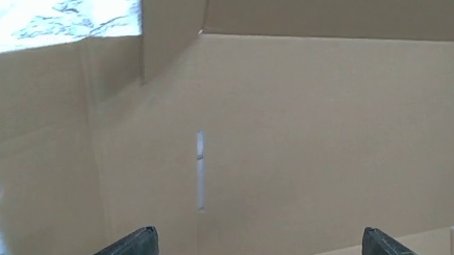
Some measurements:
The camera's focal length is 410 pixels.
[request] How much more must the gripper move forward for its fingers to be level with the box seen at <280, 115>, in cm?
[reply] roughly 13.2 cm
